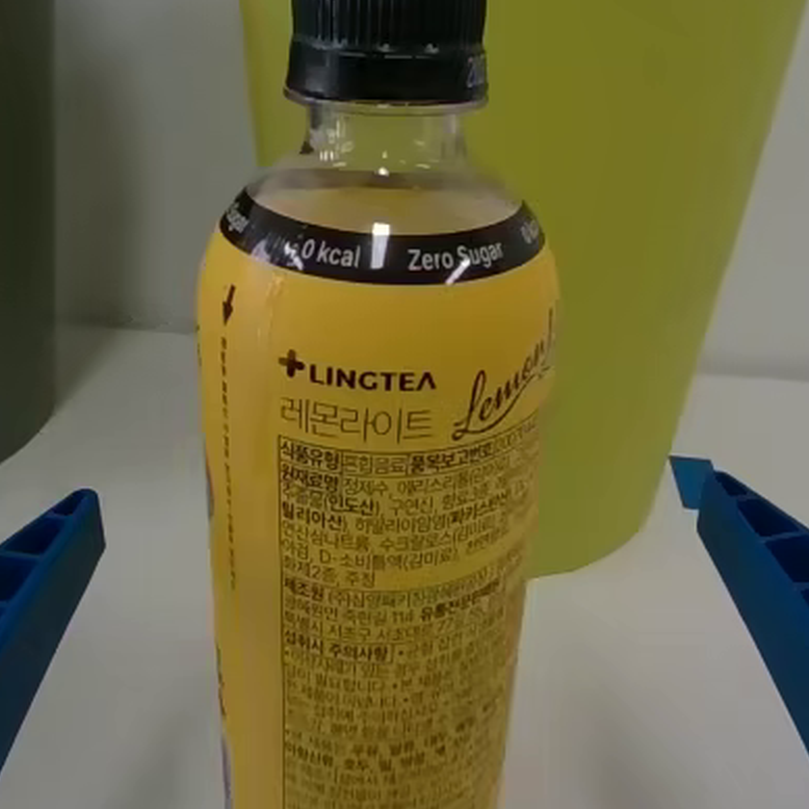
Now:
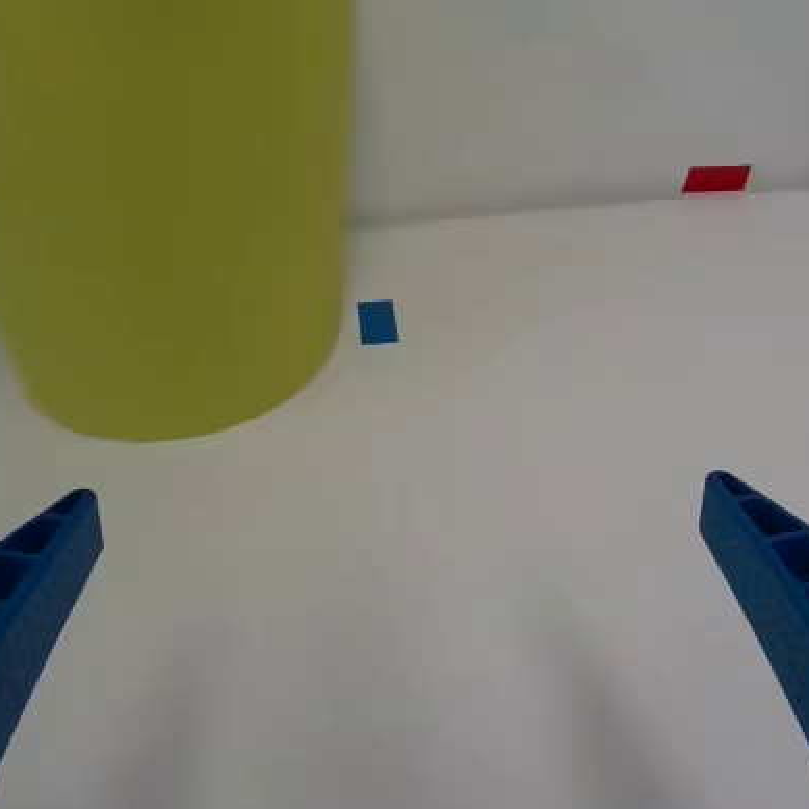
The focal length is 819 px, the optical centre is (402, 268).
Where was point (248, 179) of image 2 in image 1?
[645, 278]
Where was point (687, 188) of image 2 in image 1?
out of view
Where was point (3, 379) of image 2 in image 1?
hidden
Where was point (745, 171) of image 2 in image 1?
out of view
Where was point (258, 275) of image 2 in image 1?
[621, 396]
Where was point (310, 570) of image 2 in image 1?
[669, 801]
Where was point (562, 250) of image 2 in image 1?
out of view
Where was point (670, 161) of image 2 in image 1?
out of view
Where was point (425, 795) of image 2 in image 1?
out of view
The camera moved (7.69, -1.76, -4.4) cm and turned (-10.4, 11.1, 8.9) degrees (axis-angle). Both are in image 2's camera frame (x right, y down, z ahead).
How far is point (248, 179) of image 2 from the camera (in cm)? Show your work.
Match in image 1: (645, 278)
Lens distortion: small
Corrected for the turn = (645, 278) rotated by (10.4, -11.1, -8.9) degrees = (470, 105)
Shift in x = 470 − 248 = 222 px
Pixels from centre = 470 − 402 = 68 px
Depth = (focal length × move right − pixels from centre × move ahead) / shift = (819 × 7.69 − 68 × (-4.4)) / 222 = (6298.11 − (-299.2)) / 222 = 6597.31 / 222 = 29.7 cm
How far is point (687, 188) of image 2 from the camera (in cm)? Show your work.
Match in image 1: out of view, so can't triangulate
Depth ≈ 54.2 cm
